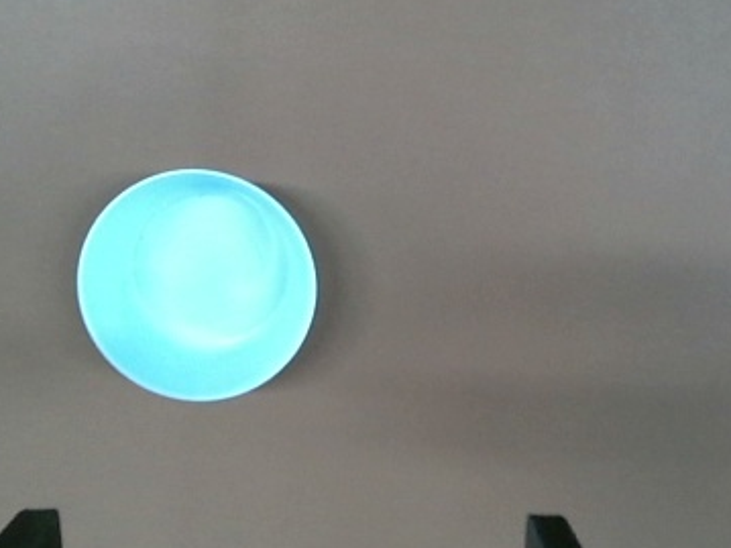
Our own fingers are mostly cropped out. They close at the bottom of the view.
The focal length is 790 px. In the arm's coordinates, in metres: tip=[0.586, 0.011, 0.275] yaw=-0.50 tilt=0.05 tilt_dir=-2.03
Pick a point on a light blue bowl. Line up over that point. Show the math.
Light blue bowl: at (196, 274)
Going straight down, the gripper lands at: (328, 271)
Error right in the picture ≈ -0.073 m
Error up in the picture ≈ 0.000 m
Picture right, in the arm's axes = (cos(yaw), sin(yaw)) = (cos(-0.50), sin(-0.50)) = (0.878, -0.479)
Picture up, in the arm's axes = (-sin(yaw), cos(yaw)) = (0.479, 0.878)
Move = error right × picture right + error up × picture up = -0.073 × (0.878, -0.479) + 0.000 × (0.479, 0.878) = (-0.064, 0.035) m
Goal = tip + move = (0.586, 0.011) + (-0.064, 0.035) = (0.522, 0.046) m
Distance to move = √((-0.064)² + 0.035²) = 0.073 m
Lined up before moving (within 0.02 m)? 0.073 ≥ 0.02, so no
